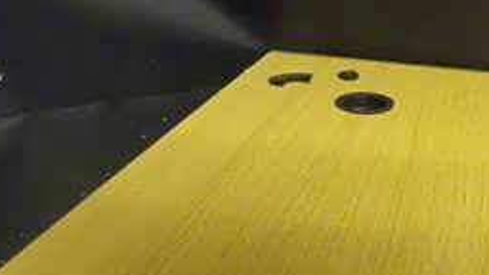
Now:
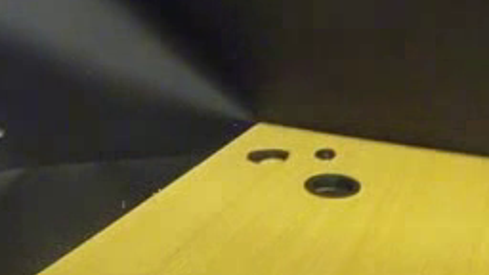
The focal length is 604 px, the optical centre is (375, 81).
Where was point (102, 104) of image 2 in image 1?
[109, 39]
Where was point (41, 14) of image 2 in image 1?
out of view
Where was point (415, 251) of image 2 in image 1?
[470, 160]
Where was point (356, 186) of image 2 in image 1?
[388, 102]
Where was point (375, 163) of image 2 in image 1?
[402, 80]
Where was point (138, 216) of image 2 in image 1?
[171, 143]
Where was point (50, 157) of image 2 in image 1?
[54, 101]
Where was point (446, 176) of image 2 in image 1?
[476, 94]
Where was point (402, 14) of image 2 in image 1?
out of view
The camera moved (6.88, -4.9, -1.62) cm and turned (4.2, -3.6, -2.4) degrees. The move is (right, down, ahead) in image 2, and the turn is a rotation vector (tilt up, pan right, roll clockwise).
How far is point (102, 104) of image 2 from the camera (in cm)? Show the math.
In image 1: (109, 39)
Lens distortion: too large to triangulate
Estimated depth ~ 67.2 cm
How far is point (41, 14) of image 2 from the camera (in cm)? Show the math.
In image 1: out of view, so can't triangulate
Estimated depth ~ 61.9 cm
